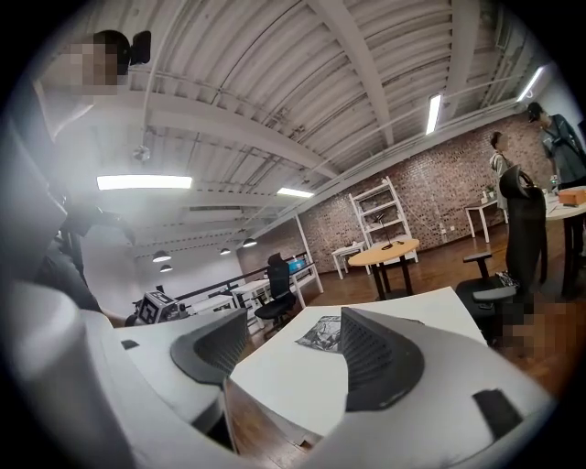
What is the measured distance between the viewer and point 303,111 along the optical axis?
1.649 meters

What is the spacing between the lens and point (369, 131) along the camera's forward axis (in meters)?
2.375

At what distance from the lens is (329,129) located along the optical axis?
7.089ft

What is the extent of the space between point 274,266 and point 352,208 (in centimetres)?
292.5

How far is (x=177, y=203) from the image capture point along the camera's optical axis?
2.221 meters

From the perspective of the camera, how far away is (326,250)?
4652mm

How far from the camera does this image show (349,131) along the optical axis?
7.548 feet

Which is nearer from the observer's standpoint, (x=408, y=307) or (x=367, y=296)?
(x=408, y=307)

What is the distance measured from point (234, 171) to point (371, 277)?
3776 mm

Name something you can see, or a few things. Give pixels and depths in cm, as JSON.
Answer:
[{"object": "bag", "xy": [320, 333], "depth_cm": 53.0}]

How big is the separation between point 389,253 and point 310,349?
1515mm

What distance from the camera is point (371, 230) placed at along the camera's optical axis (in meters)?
3.048

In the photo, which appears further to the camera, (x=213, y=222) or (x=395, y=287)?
(x=213, y=222)

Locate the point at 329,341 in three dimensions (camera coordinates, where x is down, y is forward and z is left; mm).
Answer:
(415, 461, -133)

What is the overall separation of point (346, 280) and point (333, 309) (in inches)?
114.75

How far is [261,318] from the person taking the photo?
1.749m

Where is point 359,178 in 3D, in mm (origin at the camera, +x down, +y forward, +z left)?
(-1634, 3504, -1794)

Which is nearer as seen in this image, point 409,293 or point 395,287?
point 409,293
